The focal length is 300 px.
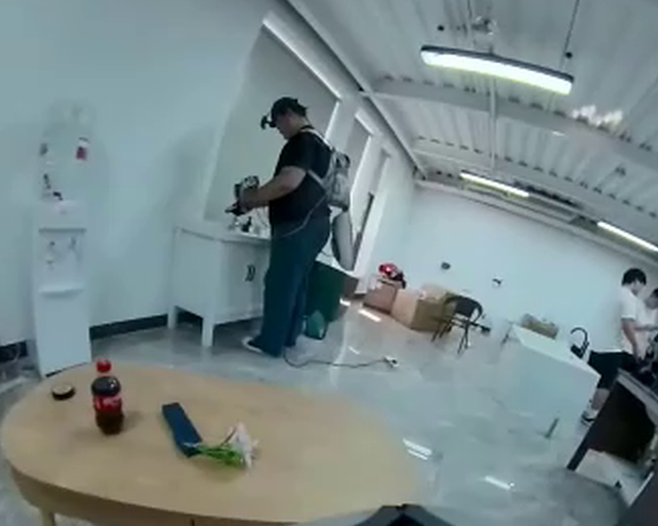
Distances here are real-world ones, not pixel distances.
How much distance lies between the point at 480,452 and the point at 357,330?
218.7cm

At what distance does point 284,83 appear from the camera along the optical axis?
3008 millimetres

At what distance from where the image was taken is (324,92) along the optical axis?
3590 mm

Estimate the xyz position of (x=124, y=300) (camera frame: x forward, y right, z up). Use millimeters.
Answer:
(2050, -1429, -182)

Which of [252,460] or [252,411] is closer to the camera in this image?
[252,460]

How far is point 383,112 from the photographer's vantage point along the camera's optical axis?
4.29 metres

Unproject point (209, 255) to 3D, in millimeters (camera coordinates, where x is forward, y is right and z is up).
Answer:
(2143, -807, 68)

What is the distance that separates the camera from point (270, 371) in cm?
199.4

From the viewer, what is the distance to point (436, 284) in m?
5.34

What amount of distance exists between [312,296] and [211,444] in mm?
2594

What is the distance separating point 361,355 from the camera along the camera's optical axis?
2.70 metres

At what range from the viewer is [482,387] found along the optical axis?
250.8 centimetres

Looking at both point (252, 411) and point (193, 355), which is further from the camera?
point (193, 355)

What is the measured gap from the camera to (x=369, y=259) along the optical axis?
213.39 inches

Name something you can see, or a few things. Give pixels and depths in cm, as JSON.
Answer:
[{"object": "person", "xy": [296, 229], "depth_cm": 208.5}]

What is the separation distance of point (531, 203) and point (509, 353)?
3.29m

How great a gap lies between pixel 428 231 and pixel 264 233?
11.449 feet

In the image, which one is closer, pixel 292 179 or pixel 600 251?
pixel 292 179
